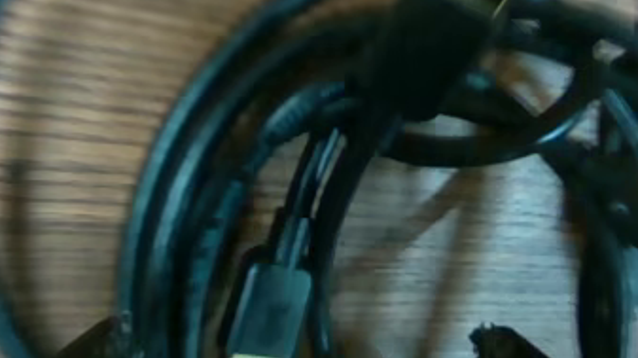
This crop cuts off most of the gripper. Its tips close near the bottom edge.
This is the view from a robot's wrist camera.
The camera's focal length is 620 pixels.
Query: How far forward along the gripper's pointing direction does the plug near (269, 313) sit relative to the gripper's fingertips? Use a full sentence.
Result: Along the tool axis, the plug near (269, 313) sits beyond the tool tip by 1.9 centimetres.
